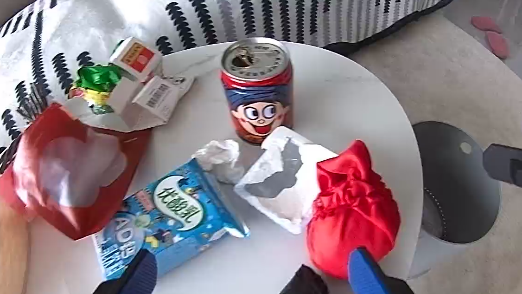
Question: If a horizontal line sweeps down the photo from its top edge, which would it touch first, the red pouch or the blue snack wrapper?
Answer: the red pouch

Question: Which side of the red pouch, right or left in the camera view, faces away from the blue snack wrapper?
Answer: left

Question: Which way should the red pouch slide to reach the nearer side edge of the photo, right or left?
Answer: left

